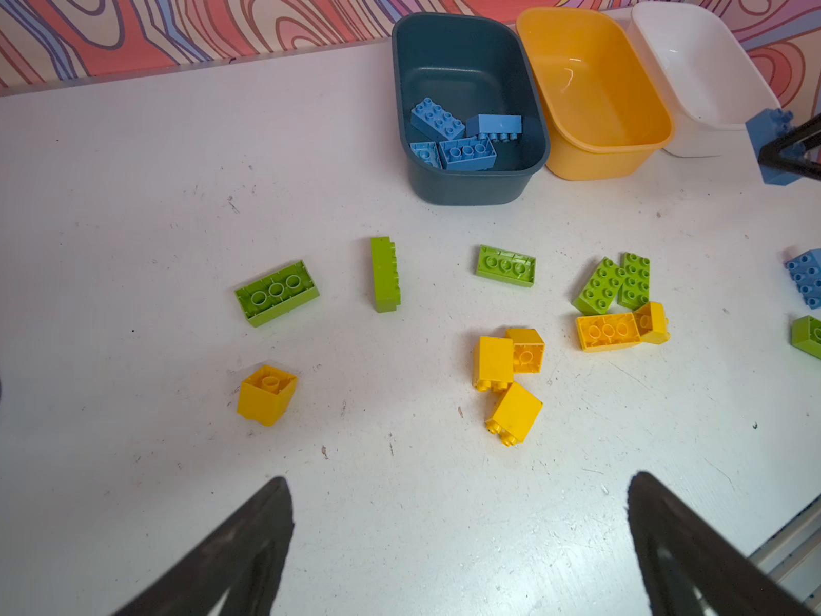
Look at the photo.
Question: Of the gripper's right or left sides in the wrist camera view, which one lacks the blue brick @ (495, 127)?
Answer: left

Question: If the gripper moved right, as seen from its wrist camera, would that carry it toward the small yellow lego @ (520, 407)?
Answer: yes

